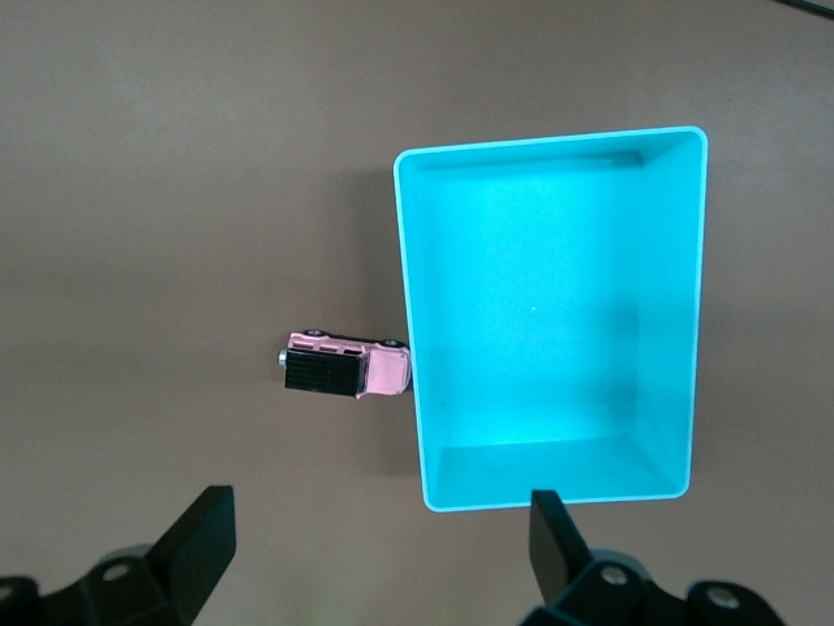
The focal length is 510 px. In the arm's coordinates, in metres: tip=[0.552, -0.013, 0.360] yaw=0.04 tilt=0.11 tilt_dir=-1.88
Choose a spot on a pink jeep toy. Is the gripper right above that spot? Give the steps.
Pink jeep toy: at (345, 368)
Going straight down, the gripper lands at: (416, 310)
Offset right in the image ≈ -0.071 m
Offset up in the image ≈ -0.064 m
Image right, in the arm's axes = (cos(yaw), sin(yaw)) = (cos(0.04), sin(0.04)) = (0.999, 0.040)
Image up, in the arm's axes = (-sin(yaw), cos(yaw)) = (-0.040, 0.999)
Move = offset right × image right + offset up × image up = -0.071 × (0.999, 0.040) + (-0.064) × (-0.040, 0.999) = (-0.068, -0.067) m
Goal = tip + move = (0.552, -0.013) + (-0.068, -0.067) = (0.484, -0.080) m
Distance to move = √((-0.068)² + (-0.067)²) = 0.095 m
Lined up (within 0.02 m)? 0.095 ≥ 0.02, so no
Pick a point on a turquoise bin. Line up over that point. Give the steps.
Turquoise bin: at (415, 326)
Going straight down, the gripper lands at: (416, 310)
Offset right in the image ≈ -0.002 m
Offset up in the image ≈ -0.013 m
Image right, in the arm's axes = (cos(yaw), sin(yaw)) = (cos(0.04), sin(0.04)) = (0.999, 0.040)
Image up, in the arm's axes = (-sin(yaw), cos(yaw)) = (-0.040, 0.999)
Move = offset right × image right + offset up × image up = -0.002 × (0.999, 0.040) + (-0.013) × (-0.040, 0.999) = (-0.001, -0.013) m
Goal = tip + move = (0.552, -0.013) + (-0.001, -0.013) = (0.551, -0.026) m
Distance to move = √((-0.001)² + (-0.013)²) = 0.013 m
Lined up to begin with (within 0.02 m)? 0.013 < 0.02, so yes
